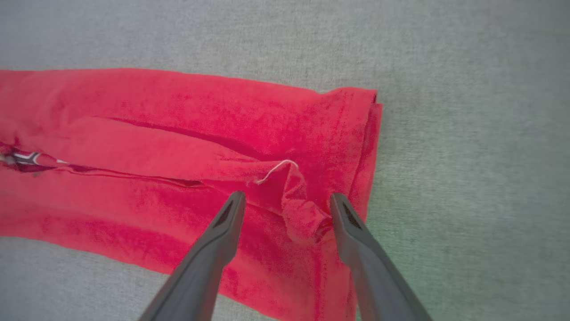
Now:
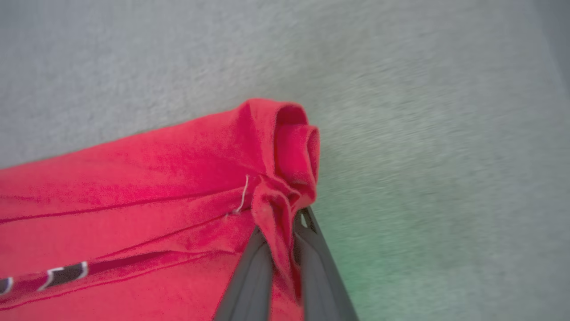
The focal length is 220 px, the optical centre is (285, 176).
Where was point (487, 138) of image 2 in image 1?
out of view
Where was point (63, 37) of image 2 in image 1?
out of view
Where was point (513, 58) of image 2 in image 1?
out of view
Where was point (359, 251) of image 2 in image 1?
[498, 235]
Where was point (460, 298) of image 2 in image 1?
out of view
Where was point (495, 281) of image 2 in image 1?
out of view
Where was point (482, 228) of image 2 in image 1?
out of view
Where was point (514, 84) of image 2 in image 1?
out of view
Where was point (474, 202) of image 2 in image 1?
out of view
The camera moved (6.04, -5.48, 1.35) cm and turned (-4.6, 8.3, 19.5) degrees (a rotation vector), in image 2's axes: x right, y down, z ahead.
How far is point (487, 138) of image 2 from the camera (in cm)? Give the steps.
Match in image 1: out of view, so can't triangulate
Depth ≈ 11.6 cm
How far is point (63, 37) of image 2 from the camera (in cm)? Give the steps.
Match in image 1: out of view, so can't triangulate
Depth ≈ 14.7 cm
